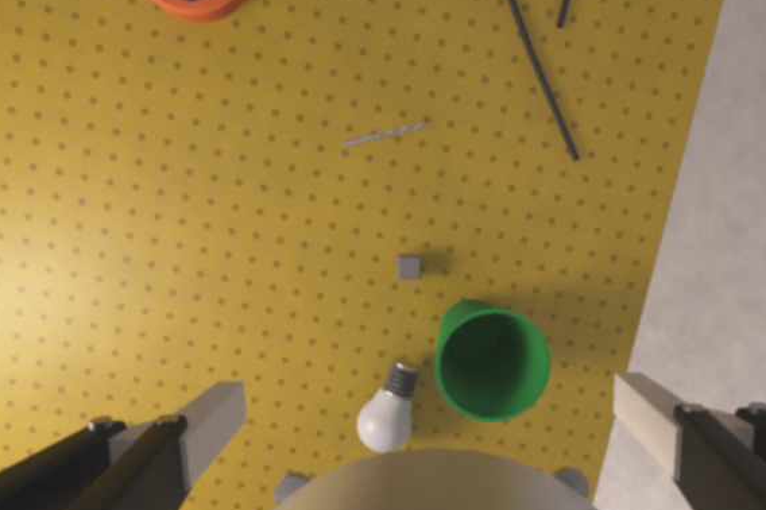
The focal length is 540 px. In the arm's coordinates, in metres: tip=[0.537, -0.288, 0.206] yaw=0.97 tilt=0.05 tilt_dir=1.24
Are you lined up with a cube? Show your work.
Cube: at (409, 266)
Spot straight below the gripper: (409, 279)
Offset right in the picture ~ -0.001 m
Offset up in the picture ~ 0.010 m
Picture right, in the arm's axes = (cos(yaw), sin(yaw)) = (cos(0.97), sin(0.97)) = (0.565, 0.825)
Picture up, in the arm's axes = (-sin(yaw), cos(yaw)) = (-0.825, 0.565)
Move = offset right * picture right + offset up * picture up = -0.001 * (0.565, 0.825) + 0.010 * (-0.825, 0.565) = (-0.009, 0.005) m
Goal = tip + move = (0.537, -0.288) + (-0.009, 0.005) = (0.528, -0.283) m
Length of the move = sqrt((-0.009)**2 + 0.005**2) = 0.010 m
Lined up (within 0.02 m)? 0.010 < 0.02, so yes
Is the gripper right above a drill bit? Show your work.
Drill bit: at (378, 135)
Spot straight below the gripper: (409, 279)
Offset right in the picture ~ -0.022 m
Offset up in the picture ~ 0.113 m
Picture right, in the arm's axes = (cos(yaw), sin(yaw)) = (cos(0.97), sin(0.97)) = (0.565, 0.825)
Picture up, in the arm's axes = (-sin(yaw), cos(yaw)) = (-0.825, 0.565)
Move = offset right * picture right + offset up * picture up = -0.022 * (0.565, 0.825) + 0.113 * (-0.825, 0.565) = (-0.106, 0.046) m
Goal = tip + move = (0.537, -0.288) + (-0.106, 0.046) = (0.431, -0.242) m
Length of the move = sqrt((-0.106)**2 + 0.046**2) = 0.116 m
Lined up (within 0.02 m)? 0.116 >= 0.02, so no
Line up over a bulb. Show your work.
Bulb: at (390, 409)
Spot straight below the gripper: (409, 279)
Offset right in the picture ~ -0.019 m
Offset up in the picture ~ -0.100 m
Picture right, in the arm's axes = (cos(yaw), sin(yaw)) = (cos(0.97), sin(0.97)) = (0.565, 0.825)
Picture up, in the arm's axes = (-sin(yaw), cos(yaw)) = (-0.825, 0.565)
Move = offset right * picture right + offset up * picture up = -0.019 * (0.565, 0.825) + (-0.100) * (-0.825, 0.565) = (0.072, -0.072) m
Goal = tip + move = (0.537, -0.288) + (0.072, -0.072) = (0.609, -0.360) m
Length of the move = sqrt(0.072**2 + (-0.072)**2) = 0.102 m
Already lined up (within 0.02 m)? 0.102 >= 0.02, so no
